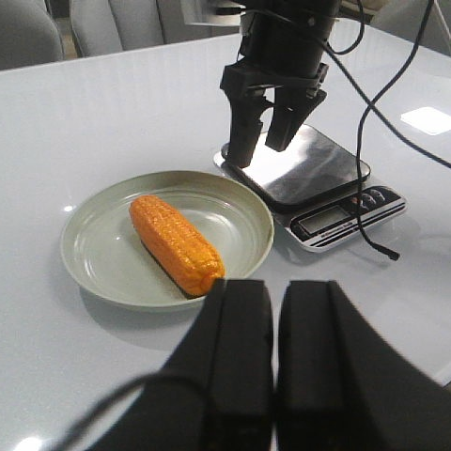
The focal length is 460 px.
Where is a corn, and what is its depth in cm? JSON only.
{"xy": [194, 263], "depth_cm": 38.6}
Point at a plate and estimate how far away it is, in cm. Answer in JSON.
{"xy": [105, 257], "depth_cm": 43.4}
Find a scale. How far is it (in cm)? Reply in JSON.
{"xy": [306, 182], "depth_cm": 50.2}
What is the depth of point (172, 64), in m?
0.86
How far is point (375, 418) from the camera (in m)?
0.06
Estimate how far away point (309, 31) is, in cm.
37.4
